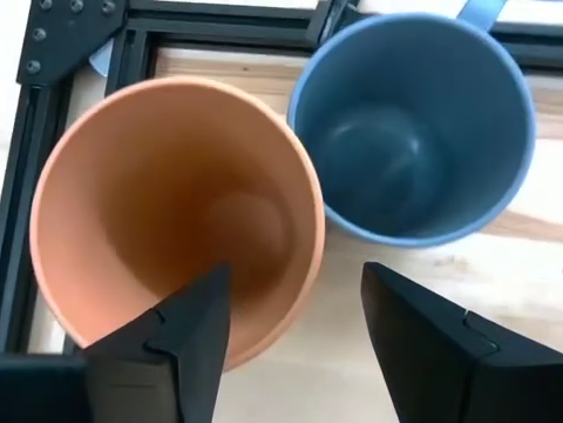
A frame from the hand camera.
Prompt: The peach tumbler at (167,205) — depth?
Response: About 0.175 m.

Prompt: How far does the grey-blue mug at (413,122) lie from the point of view of this shot?
Response: About 0.219 m.

Prompt: Please give distance of the grey-blue mug at (413,122) from the peach tumbler at (167,205).
Response: About 0.144 m.

